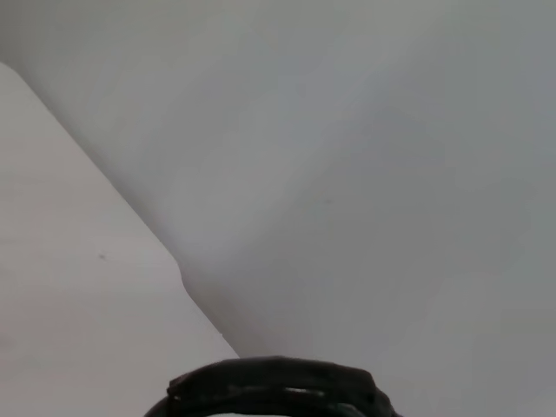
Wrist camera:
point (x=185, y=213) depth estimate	0.57 m
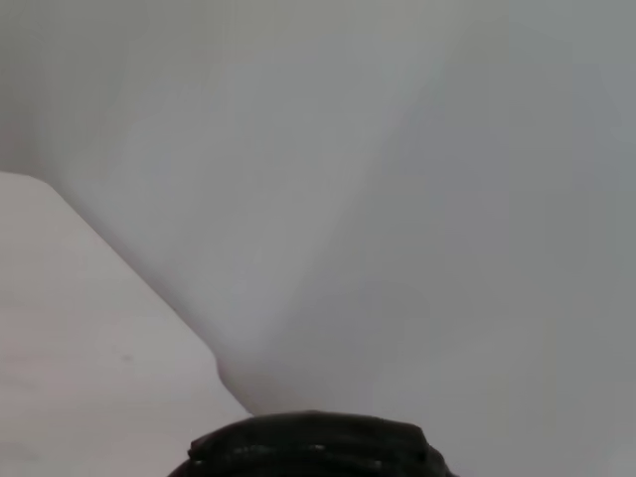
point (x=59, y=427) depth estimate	0.41 m
